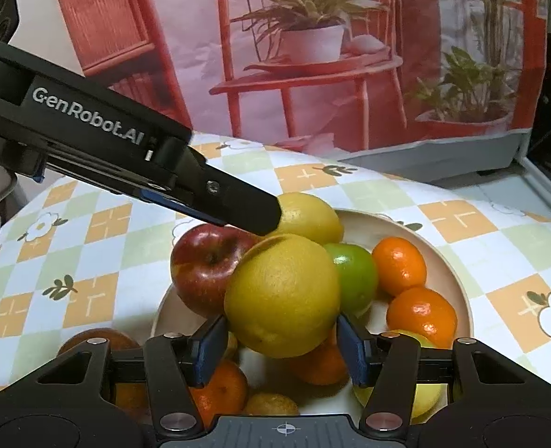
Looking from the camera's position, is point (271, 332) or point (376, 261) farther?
point (376, 261)

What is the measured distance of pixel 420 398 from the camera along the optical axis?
128 millimetres

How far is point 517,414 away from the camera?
0.048m

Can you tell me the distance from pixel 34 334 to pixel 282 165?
0.306m

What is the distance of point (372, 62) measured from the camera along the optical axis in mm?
739

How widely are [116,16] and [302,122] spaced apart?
0.504 meters

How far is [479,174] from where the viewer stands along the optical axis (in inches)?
41.68

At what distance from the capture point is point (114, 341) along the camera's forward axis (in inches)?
6.64

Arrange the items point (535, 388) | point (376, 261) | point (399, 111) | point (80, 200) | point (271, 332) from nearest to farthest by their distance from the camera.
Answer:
point (535, 388) < point (271, 332) < point (376, 261) < point (80, 200) < point (399, 111)

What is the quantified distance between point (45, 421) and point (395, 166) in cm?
99.3

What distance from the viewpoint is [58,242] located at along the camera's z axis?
346 mm

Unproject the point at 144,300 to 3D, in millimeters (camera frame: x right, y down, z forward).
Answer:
(-105, 60, 261)

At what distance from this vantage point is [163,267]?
0.286 m

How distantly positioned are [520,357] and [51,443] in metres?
0.232

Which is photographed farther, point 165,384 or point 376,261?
point 376,261

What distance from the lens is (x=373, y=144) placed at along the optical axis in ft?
2.911

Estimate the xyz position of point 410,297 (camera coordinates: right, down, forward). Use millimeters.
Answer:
(76, 41, 184)

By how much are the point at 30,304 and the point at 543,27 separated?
4.093 ft

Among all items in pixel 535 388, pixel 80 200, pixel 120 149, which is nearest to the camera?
pixel 535 388

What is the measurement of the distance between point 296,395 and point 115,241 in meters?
0.240

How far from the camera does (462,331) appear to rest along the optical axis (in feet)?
0.555

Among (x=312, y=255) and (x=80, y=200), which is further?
(x=80, y=200)

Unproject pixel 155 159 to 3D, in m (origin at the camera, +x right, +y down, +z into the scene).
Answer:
(-0.033, -0.018, 0.092)
